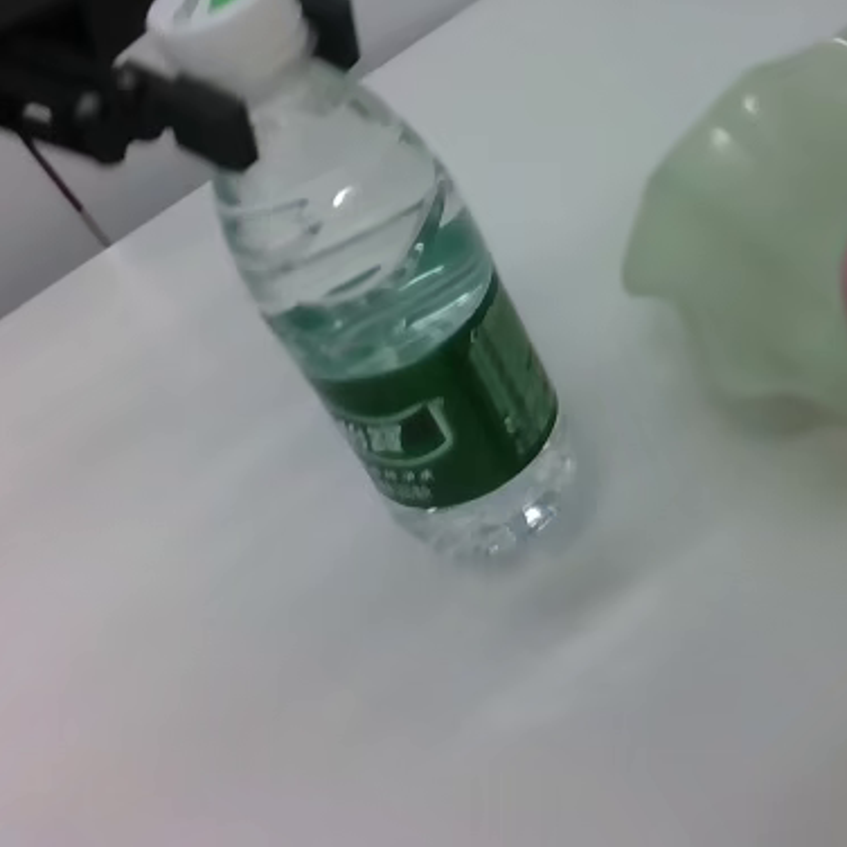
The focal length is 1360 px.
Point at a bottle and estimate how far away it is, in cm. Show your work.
Location: (354, 239)
Opposite edges: (262, 310), (460, 199)
Size in pixels = √((460 - 262)² + (310 - 199)²) = 227 px
Physical size ≈ 5.9 cm
Distance = focal length · physical size / size in pixels = 1360 · 5.9 / 227 = 35.3 cm
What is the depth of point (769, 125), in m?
0.502
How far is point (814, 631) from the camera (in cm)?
37.2
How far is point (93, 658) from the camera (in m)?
0.494
